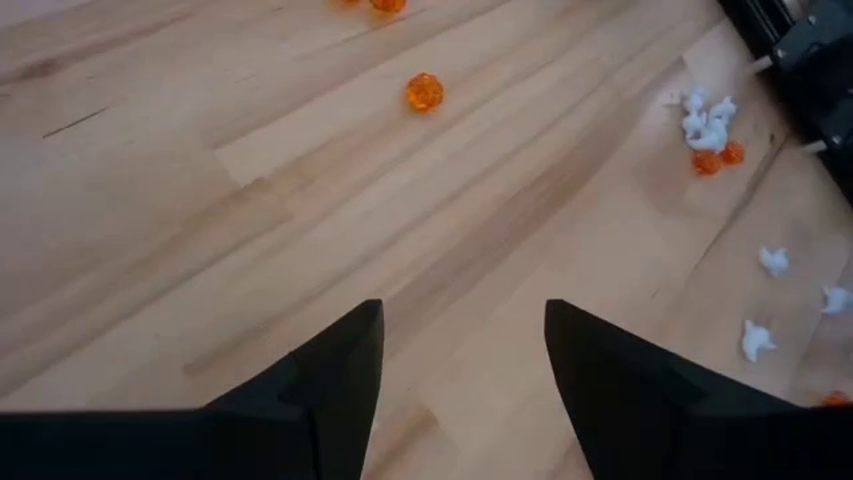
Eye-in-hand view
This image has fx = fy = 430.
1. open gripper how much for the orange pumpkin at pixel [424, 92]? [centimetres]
About 2.5 centimeters
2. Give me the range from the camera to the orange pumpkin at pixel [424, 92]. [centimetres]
About 26.5 centimeters
